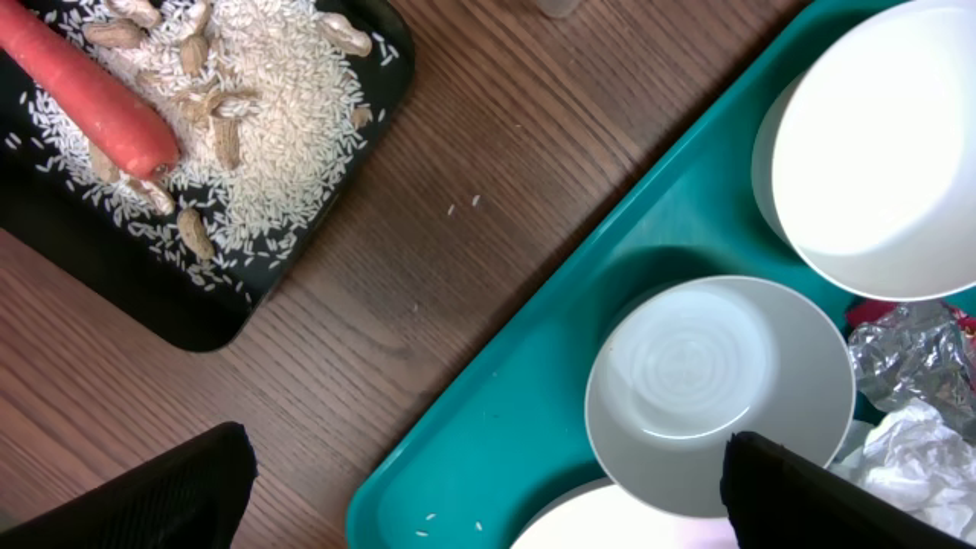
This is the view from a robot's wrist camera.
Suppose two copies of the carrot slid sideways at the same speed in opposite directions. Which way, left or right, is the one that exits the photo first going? Left
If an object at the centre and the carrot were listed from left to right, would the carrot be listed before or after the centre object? Before
